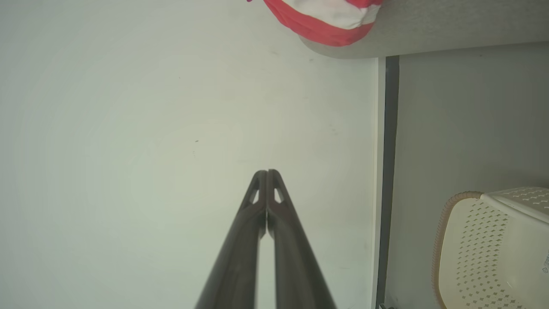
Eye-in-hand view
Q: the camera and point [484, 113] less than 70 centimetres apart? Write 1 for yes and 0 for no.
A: 1
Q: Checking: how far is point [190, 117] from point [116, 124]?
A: 17.2 centimetres
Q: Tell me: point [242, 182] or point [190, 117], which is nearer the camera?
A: point [190, 117]
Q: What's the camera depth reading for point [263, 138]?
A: 57.1 centimetres
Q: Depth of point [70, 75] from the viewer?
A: 44.1 centimetres
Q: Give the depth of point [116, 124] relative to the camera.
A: 49.5 centimetres
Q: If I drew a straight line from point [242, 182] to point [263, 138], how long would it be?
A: 14.3 centimetres
